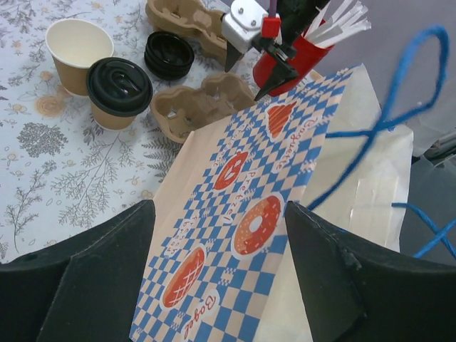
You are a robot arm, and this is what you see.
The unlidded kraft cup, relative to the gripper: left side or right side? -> left
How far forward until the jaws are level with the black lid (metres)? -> 0.240 metres
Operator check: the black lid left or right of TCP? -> left
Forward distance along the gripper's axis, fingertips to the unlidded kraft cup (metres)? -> 0.318 metres
